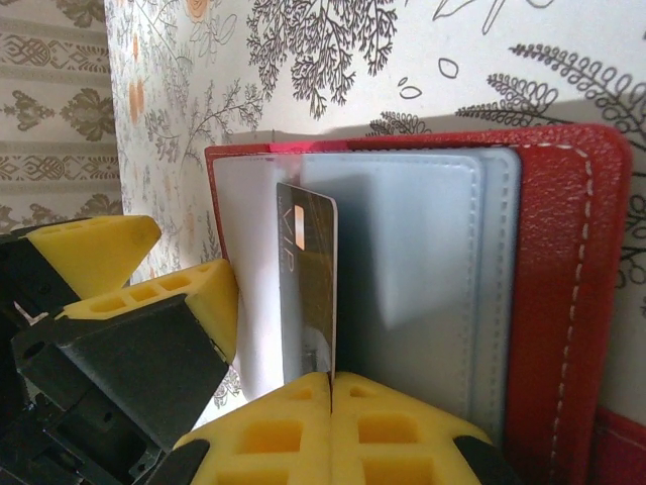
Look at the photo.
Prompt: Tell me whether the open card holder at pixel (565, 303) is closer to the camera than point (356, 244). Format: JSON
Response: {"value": true}

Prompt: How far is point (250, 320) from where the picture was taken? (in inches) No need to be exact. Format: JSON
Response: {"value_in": 6}

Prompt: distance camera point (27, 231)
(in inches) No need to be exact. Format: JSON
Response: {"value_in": 8}

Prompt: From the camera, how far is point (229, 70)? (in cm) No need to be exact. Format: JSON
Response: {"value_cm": 16}

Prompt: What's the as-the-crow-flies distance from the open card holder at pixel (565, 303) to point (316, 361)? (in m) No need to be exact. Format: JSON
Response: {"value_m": 0.06}

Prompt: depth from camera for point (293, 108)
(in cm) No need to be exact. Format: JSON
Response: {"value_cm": 12}

